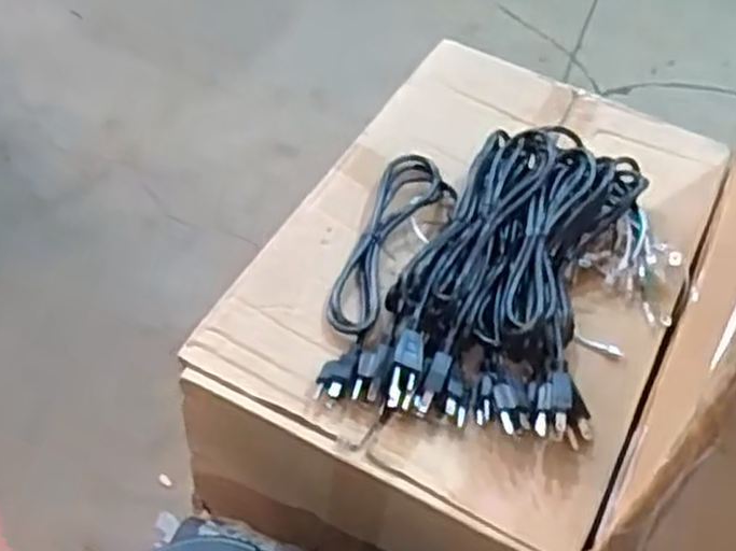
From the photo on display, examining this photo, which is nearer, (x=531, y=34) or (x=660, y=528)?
(x=660, y=528)

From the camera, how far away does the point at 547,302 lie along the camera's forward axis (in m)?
0.712

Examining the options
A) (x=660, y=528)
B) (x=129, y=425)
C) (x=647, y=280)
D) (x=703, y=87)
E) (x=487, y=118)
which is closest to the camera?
(x=660, y=528)

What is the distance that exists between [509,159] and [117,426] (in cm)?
124.4

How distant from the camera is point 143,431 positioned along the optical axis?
5.924ft

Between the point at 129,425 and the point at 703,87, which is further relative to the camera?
the point at 703,87

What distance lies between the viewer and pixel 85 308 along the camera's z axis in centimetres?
189.1

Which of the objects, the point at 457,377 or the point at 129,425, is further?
the point at 129,425

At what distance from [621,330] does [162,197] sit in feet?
5.721

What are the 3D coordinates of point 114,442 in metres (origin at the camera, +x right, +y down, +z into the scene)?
(-0.501, 0.332, 1.664)

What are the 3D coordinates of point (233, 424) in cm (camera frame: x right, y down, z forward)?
(-10.8, 12.0, 67.9)

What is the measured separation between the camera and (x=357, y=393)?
0.682 metres

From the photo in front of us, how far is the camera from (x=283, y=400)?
66.4 cm

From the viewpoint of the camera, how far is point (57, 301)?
6.190 ft

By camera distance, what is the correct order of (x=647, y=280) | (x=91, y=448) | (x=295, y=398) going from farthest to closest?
1. (x=91, y=448)
2. (x=647, y=280)
3. (x=295, y=398)

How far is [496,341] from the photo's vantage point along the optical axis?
704mm

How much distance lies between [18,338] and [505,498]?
1439 mm

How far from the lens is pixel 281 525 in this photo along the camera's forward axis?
2.456 ft

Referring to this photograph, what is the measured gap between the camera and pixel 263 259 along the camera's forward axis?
76.3 centimetres

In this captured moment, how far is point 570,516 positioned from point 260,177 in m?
1.768

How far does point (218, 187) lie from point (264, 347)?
1.632 m

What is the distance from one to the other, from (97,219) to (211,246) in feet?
0.953

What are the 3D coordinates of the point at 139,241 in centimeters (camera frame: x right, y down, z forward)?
(-54.7, -8.1, 201.5)
